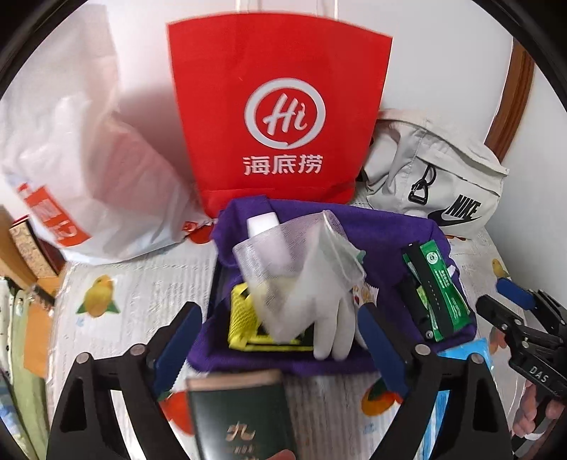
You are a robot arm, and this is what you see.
1. The green packet seen at x=442, y=286 and the purple cloth seen at x=382, y=226: which one is nearer to the camera?
A. the green packet B. the purple cloth
A
2. Give me the depth of the dark green box seen at x=241, y=418.
A. 3 in B. 2 in C. 5 in D. 7 in
C
3. Distance, the green packet seen at x=442, y=286 to the spot at x=127, y=127?
A. 28 in B. 17 in
B
4. Length of the straight line joining the dark green box seen at x=241, y=418 and the purple cloth seen at x=382, y=226?
A. 24 in B. 12 in
B
5. I need to know: is the spot at x=400, y=158 nearer the camera than the spot at x=341, y=329 is?
A. No B. Yes
A
6. is the camera less than 20 in away from the white glove seen at x=333, y=329
A. No B. Yes
B
7. How far does the camera sit from the red paper bag seen at x=280, y=117?
A. 15 in B. 8 in
B
